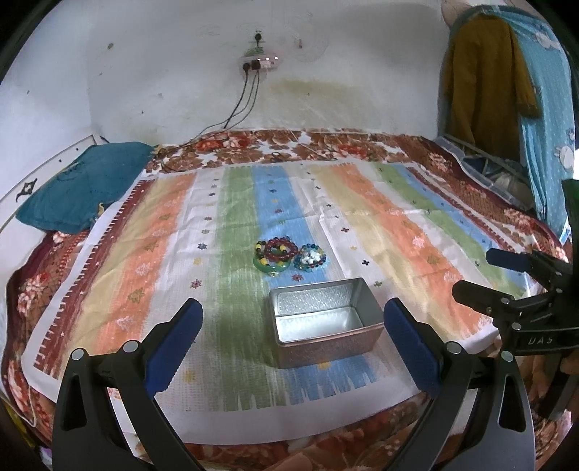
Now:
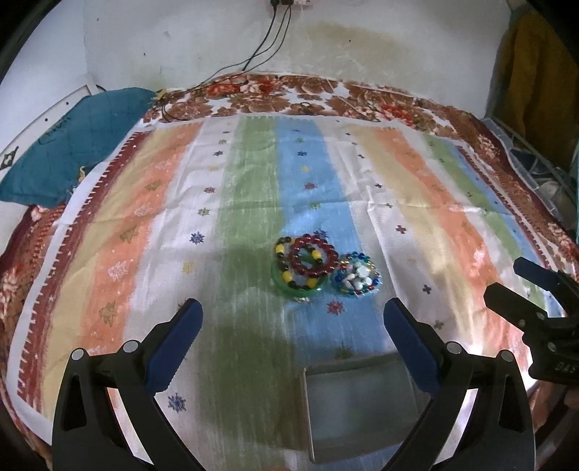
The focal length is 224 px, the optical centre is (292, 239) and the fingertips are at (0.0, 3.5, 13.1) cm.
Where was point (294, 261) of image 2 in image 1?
[267, 252]
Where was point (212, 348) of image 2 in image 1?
[215, 302]
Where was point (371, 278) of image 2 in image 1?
[320, 257]
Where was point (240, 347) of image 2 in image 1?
[234, 301]
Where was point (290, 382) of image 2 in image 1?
[268, 321]
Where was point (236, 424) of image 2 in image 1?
[231, 348]
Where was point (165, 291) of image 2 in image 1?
[181, 277]
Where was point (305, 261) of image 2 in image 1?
[274, 252]
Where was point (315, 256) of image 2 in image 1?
[281, 249]
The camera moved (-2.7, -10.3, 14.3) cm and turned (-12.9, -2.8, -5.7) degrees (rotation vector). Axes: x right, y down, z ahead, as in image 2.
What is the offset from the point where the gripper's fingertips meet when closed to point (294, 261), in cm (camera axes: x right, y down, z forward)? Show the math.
Match in image 1: (267, 252)
Lens distortion: small
Without the rotation = (267, 252) rotated by (12.9, 2.8, 5.7) degrees = (279, 199)
Shift in y = 199 - 261 = -62 px
Pixels from centre = 199 - 239 = -40 px
Depth = (focal length * move down - pixels from centre * move ahead) / shift = (224 * (-10.3) - (-40) * 14.3) / (-62) = (-2307.2 - (-572)) / (-62) = -1735.2 / (-62) = 28.0 cm
Right of the camera = (x - centre x) * depth / focal length = (294 - 292) * 28.0 / 224 = 0.2 cm
Down from the camera = (y - centre y) * depth / focal length = (261 - 239) * 28.0 / 224 = 2.8 cm
Offset = (right, down, depth) - fingertips = (0.2, 2.8, 28.0) - (0.0, 3.5, 13.1) = (0.2, -0.7, 14.9) cm
Would the fingertips close on that exact spot? no
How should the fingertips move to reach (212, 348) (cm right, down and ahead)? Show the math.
Match in image 1: (215, 302)
Lens distortion: too large to triangulate
Depth by eye ~ 21.9 cm
Right of the camera ~ -9.0 cm
Down from the camera ~ 12.2 cm
Offset = (right, down, depth) - fingertips = (-9.0, 12.2, 21.9) - (0.0, 3.5, 13.1) = (-9.0, 8.7, 8.8) cm
Would the fingertips close on that exact spot? no
